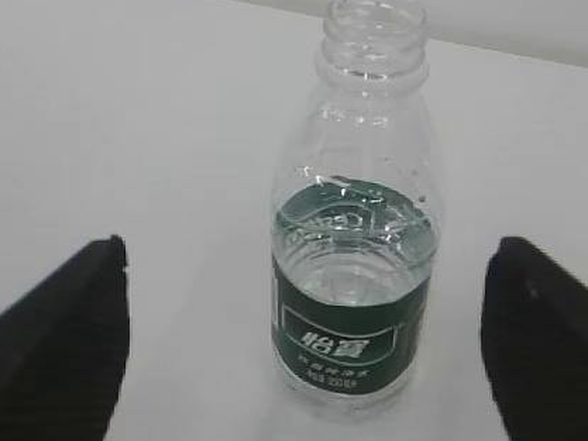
Along the tool axis, the bottle sits beyond the tool tip by 90 mm.
The side-to-side move that centers the gripper on the bottle is 20 mm to the right.
